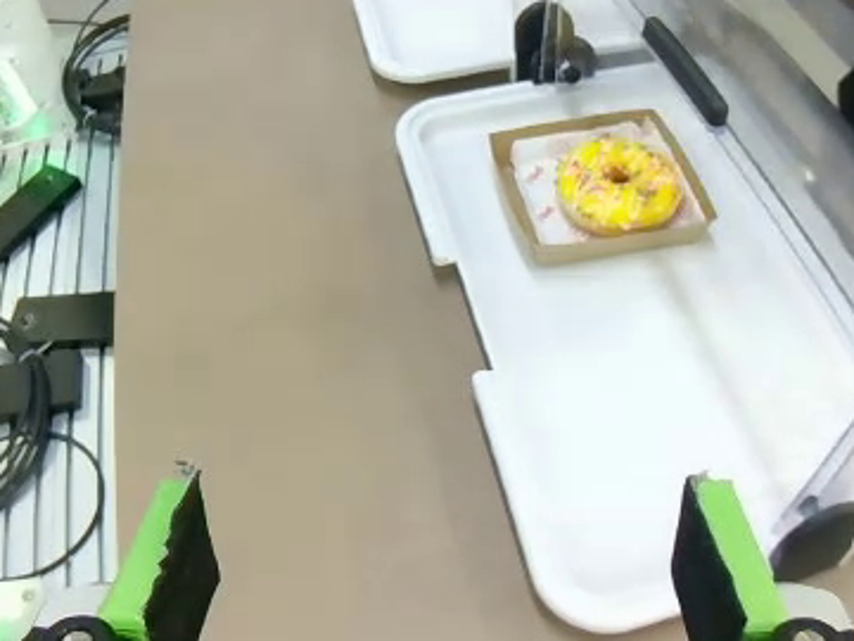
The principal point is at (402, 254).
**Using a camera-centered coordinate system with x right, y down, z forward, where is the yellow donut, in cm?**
(16.0, -4.9, 62.0)

